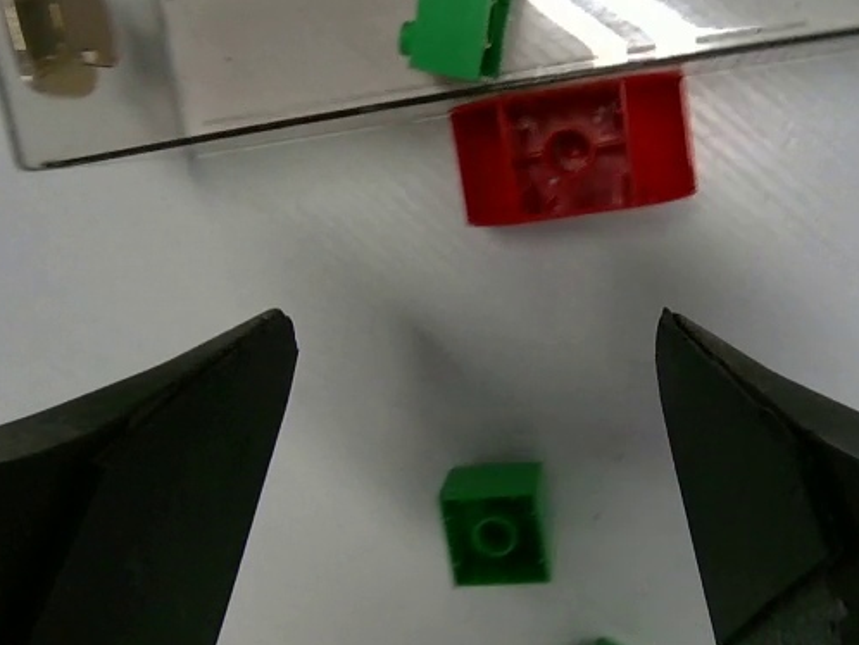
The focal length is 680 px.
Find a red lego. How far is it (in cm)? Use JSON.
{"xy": [595, 145], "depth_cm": 16.6}
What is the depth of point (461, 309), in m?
0.22
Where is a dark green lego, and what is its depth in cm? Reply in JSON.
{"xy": [492, 504], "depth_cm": 20.9}
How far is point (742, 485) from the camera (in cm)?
9.7
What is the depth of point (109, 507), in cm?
7.9
